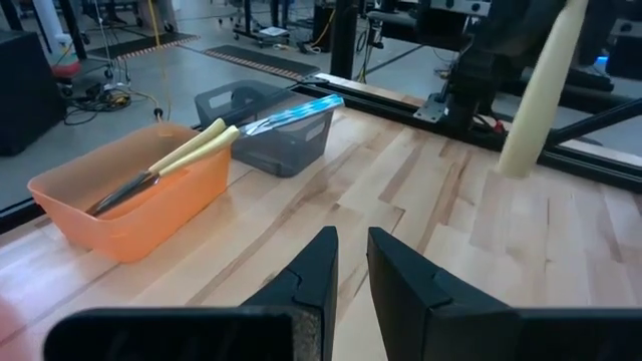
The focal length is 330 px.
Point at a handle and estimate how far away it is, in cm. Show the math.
Position in the image: (213, 146)
Opposite edges: (165, 176), (237, 130)
Apparent span = √((237 - 165)² + (176 - 130)²) = 85 px
Real span ≈ 10.4 cm
Distance from the camera = focal length × real span / apparent span = 330 × 10.4 / 85 = 40.4 cm
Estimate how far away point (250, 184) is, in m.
0.468
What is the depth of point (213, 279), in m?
0.328
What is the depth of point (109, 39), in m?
3.973
